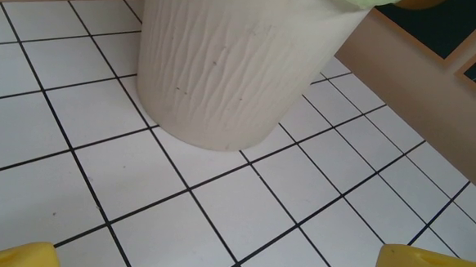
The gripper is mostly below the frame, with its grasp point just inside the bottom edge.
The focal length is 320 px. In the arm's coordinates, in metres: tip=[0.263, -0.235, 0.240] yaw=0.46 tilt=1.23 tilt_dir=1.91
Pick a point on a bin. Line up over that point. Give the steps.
Bin: at (231, 66)
Spot straight below the gripper: below the image
Offset right in the image ≈ 0.045 m
Offset up in the image ≈ 0.230 m
Image right, in the arm's axes = (cos(yaw), sin(yaw)) = (cos(0.46), sin(0.46)) = (0.896, 0.444)
Image up, in the arm's axes = (-sin(yaw), cos(yaw)) = (-0.444, 0.896)
Move = offset right × image right + offset up × image up = 0.045 × (0.896, 0.444) + 0.230 × (-0.444, 0.896) = (-0.062, 0.226) m
New position = tip + move = (0.263, -0.235) + (-0.062, 0.226) = (0.201, -0.009) m
Length of the move = √((-0.062)² + 0.226²) = 0.234 m
Already lined up (within 0.02 m)? 0.234 ≥ 0.02, so no
